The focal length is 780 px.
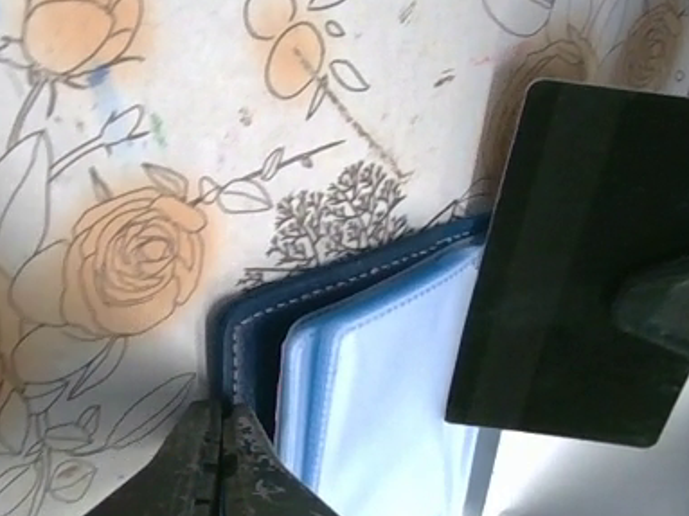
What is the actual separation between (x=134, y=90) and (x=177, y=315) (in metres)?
0.041

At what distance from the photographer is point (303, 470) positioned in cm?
15.7

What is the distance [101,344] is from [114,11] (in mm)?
52

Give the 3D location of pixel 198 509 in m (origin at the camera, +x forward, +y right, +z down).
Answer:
(0.088, -0.017, 0.030)

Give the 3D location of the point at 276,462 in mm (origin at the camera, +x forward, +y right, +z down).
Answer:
(107, -10, 29)

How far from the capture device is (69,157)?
10.9 cm

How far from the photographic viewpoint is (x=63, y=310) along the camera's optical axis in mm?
117

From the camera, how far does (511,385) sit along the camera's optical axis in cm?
19.4

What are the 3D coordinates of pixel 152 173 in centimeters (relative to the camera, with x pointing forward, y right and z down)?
(12.0, -3.0, -1.3)

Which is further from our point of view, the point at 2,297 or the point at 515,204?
the point at 515,204

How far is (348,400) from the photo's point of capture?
0.157m

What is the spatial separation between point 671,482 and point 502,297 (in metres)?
0.082

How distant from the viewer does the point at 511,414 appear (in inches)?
7.78

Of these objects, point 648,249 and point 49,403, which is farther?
point 648,249

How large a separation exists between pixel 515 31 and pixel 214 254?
0.081 metres

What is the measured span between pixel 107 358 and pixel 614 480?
155mm

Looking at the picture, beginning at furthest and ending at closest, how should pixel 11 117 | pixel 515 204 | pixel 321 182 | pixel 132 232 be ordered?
pixel 515 204 → pixel 321 182 → pixel 132 232 → pixel 11 117

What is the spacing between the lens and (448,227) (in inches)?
7.01

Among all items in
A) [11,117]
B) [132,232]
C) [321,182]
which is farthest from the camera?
[321,182]

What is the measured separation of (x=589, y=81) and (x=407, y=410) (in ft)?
0.290

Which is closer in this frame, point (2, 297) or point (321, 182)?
point (2, 297)

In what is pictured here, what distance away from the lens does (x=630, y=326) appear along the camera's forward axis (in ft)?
0.593

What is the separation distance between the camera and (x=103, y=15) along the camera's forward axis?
0.345 ft
